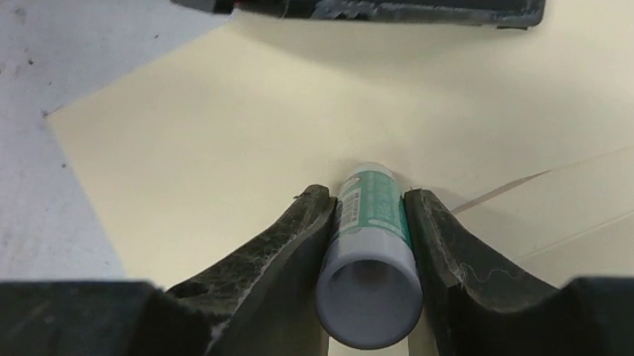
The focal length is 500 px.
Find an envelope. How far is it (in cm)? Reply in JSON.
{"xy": [599, 129], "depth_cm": 15.5}
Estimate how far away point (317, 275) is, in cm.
9.9
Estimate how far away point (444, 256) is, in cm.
9.0
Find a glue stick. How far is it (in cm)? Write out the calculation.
Location: (367, 288)
Endpoints: (326, 256), (412, 256)
Size in pixels = 412 - 326 = 86 px
Physical size ≈ 1.7 cm
Distance = focal length · physical size / size in pixels = 500 · 1.7 / 86 = 9.9 cm
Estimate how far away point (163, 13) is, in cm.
16.2
